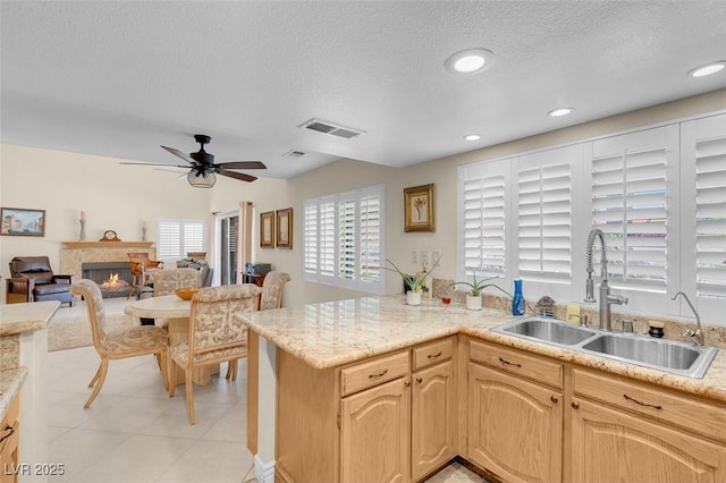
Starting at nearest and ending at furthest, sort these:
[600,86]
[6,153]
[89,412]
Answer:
[600,86] → [89,412] → [6,153]

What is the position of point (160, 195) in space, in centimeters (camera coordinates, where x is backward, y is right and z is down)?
(-887, -534, -121)

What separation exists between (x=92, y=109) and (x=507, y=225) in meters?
2.91

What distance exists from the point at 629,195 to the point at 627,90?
2.00 feet

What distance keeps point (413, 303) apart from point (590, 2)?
2045 mm

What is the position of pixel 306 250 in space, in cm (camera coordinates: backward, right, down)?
(-487, -81, 12)

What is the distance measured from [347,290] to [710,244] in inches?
125

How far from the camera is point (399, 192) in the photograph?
3471 mm

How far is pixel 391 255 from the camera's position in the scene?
11.6ft

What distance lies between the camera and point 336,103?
1917mm

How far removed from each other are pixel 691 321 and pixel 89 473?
3490 millimetres

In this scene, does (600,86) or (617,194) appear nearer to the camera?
(600,86)

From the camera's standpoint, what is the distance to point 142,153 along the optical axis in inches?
132

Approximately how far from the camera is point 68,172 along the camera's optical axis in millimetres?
7730

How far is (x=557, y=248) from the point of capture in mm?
2275

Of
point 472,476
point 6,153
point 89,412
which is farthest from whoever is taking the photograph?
point 6,153

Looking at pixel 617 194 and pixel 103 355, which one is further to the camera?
pixel 103 355

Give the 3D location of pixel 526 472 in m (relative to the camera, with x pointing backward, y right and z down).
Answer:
(-1.74, 0.85, 1.20)

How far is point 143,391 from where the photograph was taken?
10.0 feet

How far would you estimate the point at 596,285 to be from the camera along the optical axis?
2123mm

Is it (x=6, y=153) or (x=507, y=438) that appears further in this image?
(x=6, y=153)

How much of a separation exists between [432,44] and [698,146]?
5.12 ft

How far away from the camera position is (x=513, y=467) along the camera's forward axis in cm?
179
